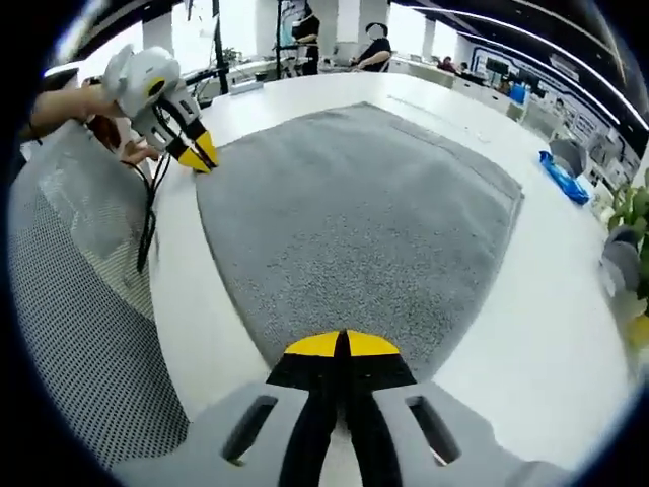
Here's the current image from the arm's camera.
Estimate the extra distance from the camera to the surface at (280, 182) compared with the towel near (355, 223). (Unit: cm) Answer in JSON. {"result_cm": 3.6}
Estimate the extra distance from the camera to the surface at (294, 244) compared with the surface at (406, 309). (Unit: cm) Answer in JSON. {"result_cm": 3.4}
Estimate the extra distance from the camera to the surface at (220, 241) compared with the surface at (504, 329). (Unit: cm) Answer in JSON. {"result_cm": 5.3}
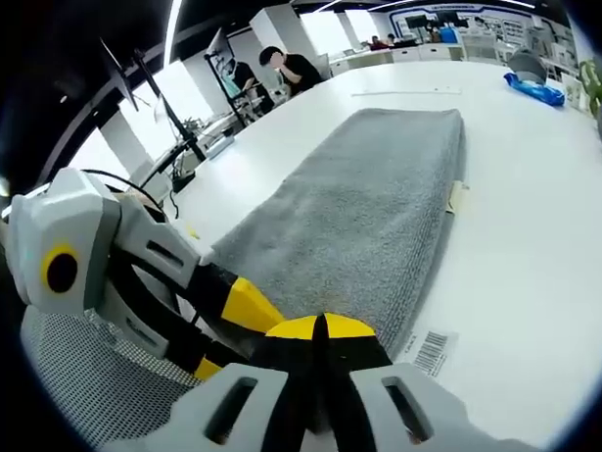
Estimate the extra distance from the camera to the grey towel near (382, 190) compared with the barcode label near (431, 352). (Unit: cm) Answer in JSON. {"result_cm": 8.2}
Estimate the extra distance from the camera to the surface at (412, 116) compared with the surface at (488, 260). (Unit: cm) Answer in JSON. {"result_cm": 13.5}
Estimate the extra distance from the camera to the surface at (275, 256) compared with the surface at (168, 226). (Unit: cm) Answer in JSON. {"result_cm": 6.9}
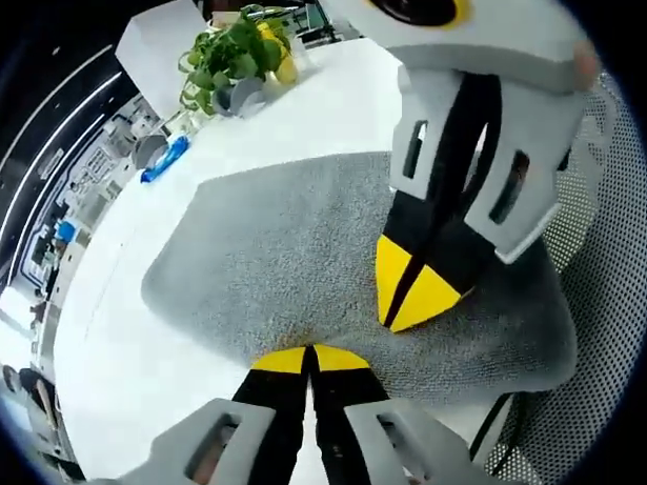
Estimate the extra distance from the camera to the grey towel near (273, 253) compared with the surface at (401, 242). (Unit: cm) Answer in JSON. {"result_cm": 6.8}
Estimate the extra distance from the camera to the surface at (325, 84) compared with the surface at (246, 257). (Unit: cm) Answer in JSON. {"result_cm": 23.7}
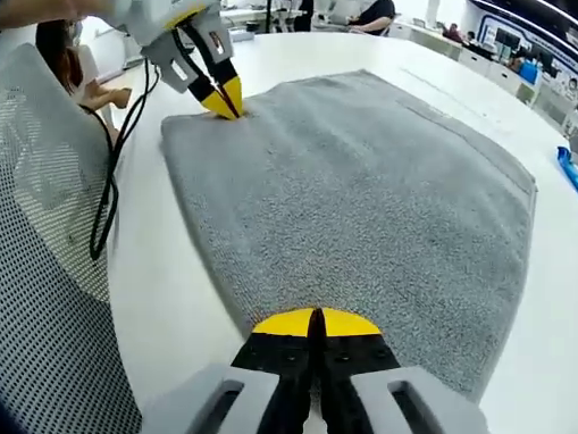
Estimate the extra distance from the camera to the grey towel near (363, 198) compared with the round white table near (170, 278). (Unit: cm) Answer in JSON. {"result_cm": 4.0}
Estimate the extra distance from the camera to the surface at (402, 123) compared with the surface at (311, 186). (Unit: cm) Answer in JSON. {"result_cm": 7.1}
